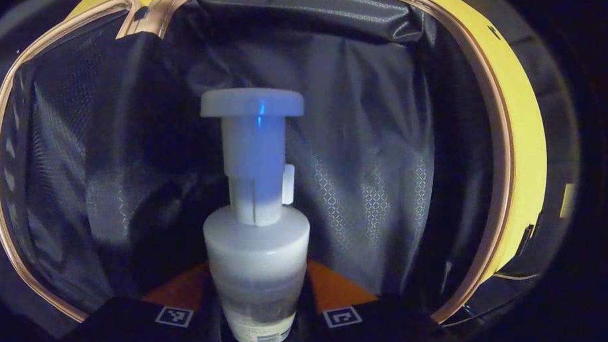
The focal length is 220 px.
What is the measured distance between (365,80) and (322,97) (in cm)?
3.7

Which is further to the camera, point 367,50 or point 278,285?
point 367,50

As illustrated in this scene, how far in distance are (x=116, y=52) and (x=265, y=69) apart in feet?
0.306

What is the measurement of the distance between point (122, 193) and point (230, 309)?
0.085 m

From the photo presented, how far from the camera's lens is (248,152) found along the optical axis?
0.066 meters

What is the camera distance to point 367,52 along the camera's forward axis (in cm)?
13.1

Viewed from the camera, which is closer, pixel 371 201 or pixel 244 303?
pixel 244 303

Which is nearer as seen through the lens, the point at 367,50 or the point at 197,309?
the point at 197,309

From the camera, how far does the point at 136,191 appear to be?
0.078 metres

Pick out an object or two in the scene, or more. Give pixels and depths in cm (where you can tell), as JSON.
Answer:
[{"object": "white pump bottle", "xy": [255, 233], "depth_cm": 7.4}, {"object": "yellow wooden table", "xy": [518, 120]}, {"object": "open suitcase", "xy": [366, 141], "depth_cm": 13.3}]

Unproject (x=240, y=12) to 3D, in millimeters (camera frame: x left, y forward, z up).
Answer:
(35, 99, 120)

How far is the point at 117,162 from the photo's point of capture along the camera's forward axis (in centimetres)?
6.9

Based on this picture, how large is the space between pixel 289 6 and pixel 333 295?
189mm

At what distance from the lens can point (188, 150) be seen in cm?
11.0

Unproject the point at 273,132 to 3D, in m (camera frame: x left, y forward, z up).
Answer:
(0.010, 0.069, 0.015)

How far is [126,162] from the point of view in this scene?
73 millimetres

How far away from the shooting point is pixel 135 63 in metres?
0.067

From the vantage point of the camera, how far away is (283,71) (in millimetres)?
122
